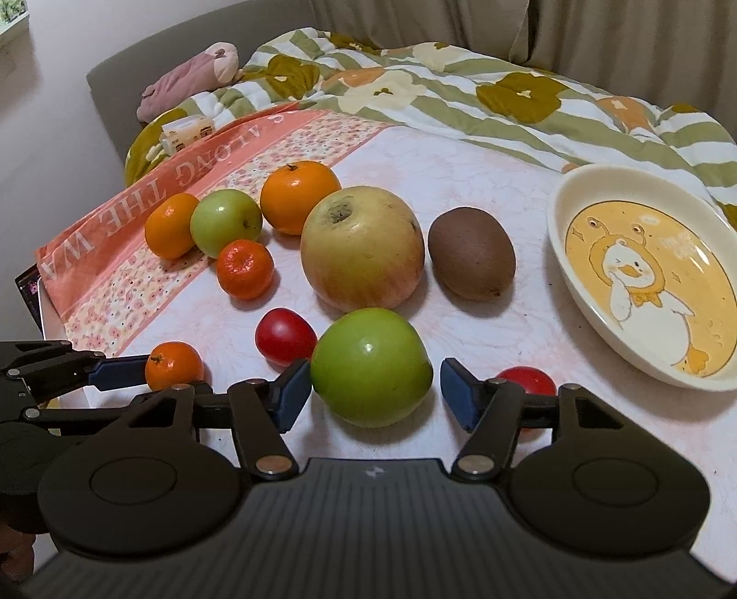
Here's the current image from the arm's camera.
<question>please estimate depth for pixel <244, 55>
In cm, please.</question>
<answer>109.8</answer>
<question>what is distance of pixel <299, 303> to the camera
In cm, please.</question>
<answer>21.5</answer>
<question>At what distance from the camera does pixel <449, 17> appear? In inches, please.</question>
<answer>39.5</answer>
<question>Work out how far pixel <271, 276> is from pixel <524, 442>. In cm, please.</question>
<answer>17.6</answer>
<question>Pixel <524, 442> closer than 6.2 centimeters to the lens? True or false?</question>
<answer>False.</answer>
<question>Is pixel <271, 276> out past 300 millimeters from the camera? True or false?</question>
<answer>False.</answer>
